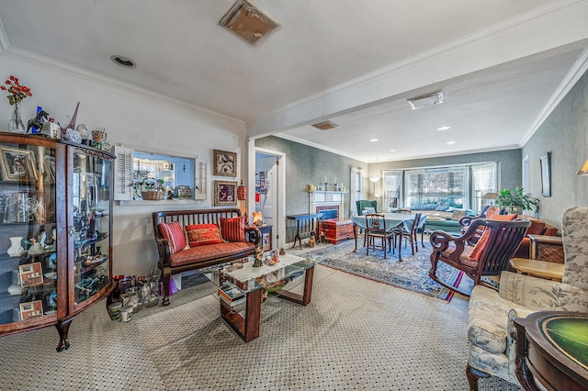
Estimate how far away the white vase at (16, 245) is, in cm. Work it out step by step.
Edge pixels: (15, 236), (15, 257)
Physical size ≈ 16.9 cm
Size in pixels = 257 − 236 = 21 px
Focal length ≈ 220 px
Depth = focal length × physical size ÷ size in pixels = 220 × 16.9 ÷ 21 = 177.0 cm
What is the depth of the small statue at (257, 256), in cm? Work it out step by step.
Edge pixels: (258, 246), (257, 267)
Physical size ≈ 22.3 cm
Size in pixels = √((258 − 257)² + (267 − 246)²) = 21 px
Depth = focal length × physical size ÷ size in pixels = 220 × 22.3 ÷ 21 = 233.6 cm
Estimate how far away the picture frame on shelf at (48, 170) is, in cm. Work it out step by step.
Edge pixels: (49, 156), (50, 183)
Physical size ≈ 23.2 cm
Size in pixels = √((50 − 49)² + (183 − 156)²) = 27 px
Depth = focal length × physical size ÷ size in pixels = 220 × 23.2 ÷ 27 = 189.0 cm
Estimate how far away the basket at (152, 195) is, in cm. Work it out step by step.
Edge pixels: (141, 195), (164, 195)
Physical size ≈ 30.3 cm
Size in pixels = 164 − 141 = 23 px
Depth = focal length × physical size ÷ size in pixels = 220 × 30.3 ÷ 23 = 289.8 cm
